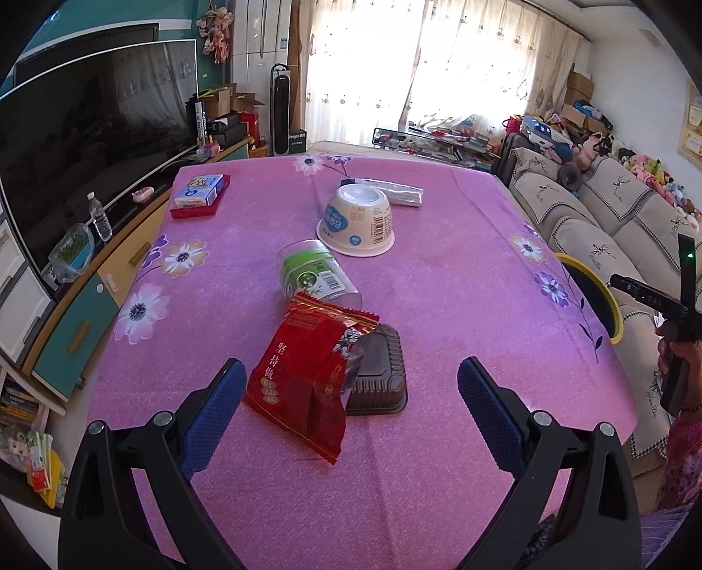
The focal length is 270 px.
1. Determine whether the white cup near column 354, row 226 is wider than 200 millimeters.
no
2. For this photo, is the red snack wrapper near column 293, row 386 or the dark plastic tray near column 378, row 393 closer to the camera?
the red snack wrapper
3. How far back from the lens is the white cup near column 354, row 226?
274 millimeters
